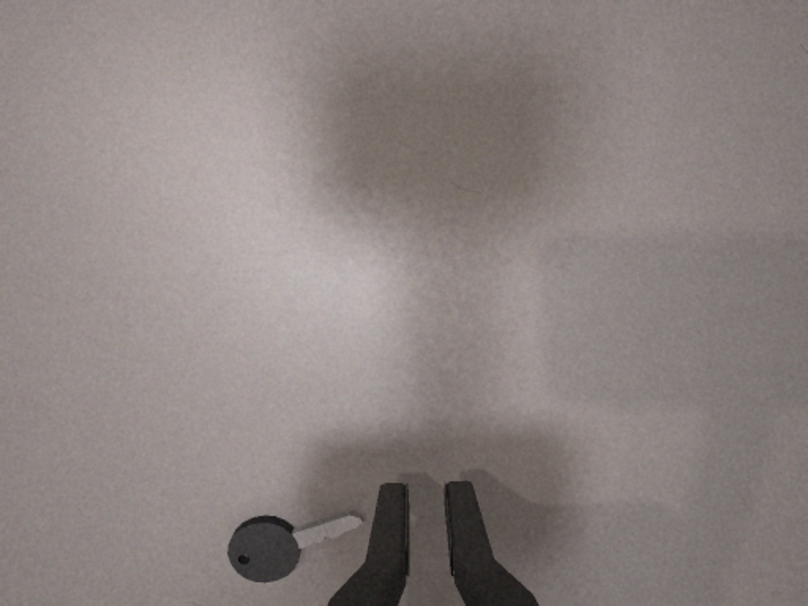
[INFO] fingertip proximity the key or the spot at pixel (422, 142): key
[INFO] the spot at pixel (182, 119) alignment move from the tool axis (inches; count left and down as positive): (3, -4)
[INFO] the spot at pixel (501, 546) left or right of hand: right
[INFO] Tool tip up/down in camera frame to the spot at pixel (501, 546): down
